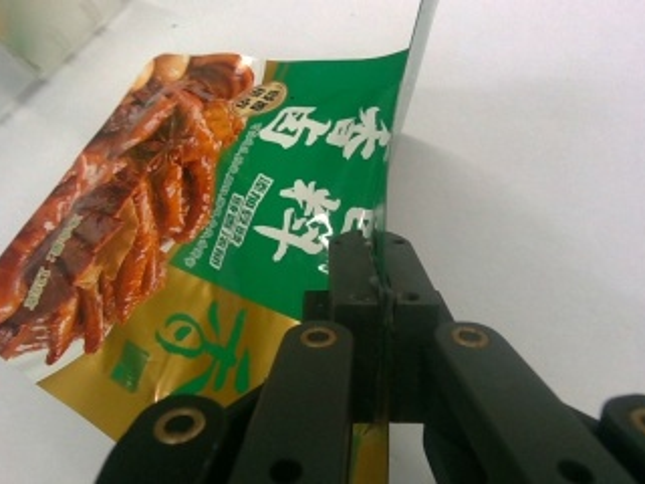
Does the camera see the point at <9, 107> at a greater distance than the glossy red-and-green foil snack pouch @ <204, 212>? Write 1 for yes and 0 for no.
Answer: 1
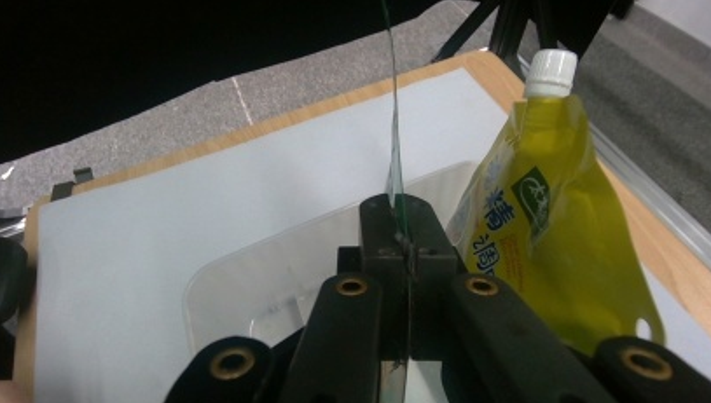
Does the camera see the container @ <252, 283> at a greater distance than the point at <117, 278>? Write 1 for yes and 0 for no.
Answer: 0
